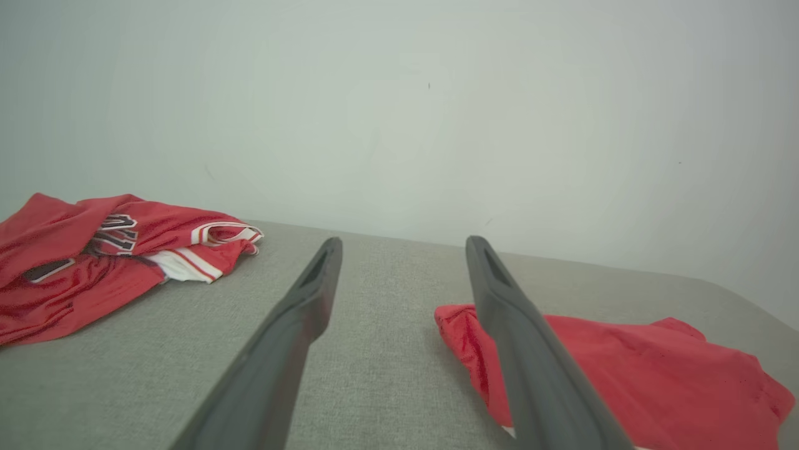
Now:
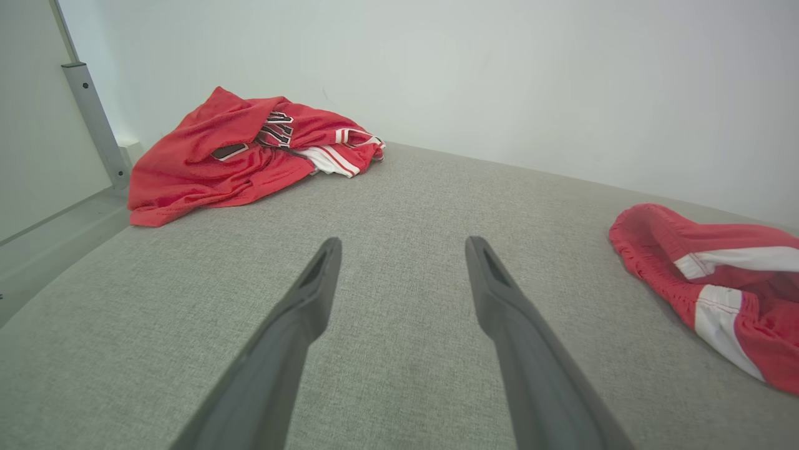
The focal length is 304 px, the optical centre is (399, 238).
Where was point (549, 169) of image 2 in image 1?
[445, 235]
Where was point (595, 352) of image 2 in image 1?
out of view
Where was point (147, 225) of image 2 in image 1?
out of view
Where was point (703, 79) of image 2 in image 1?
[561, 152]
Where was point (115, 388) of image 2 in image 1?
out of view
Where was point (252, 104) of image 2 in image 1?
[83, 208]
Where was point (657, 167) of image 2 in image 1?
[538, 227]
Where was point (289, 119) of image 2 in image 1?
[132, 222]
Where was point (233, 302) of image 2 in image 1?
out of view
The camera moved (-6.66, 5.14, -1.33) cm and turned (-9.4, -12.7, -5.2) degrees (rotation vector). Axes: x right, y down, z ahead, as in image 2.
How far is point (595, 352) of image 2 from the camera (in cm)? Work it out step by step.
Match in image 1: out of view, so can't triangulate
Depth by eye ≈ 21.1 cm
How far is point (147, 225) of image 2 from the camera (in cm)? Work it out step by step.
Match in image 1: out of view, so can't triangulate
Depth by eye ≈ 29.1 cm
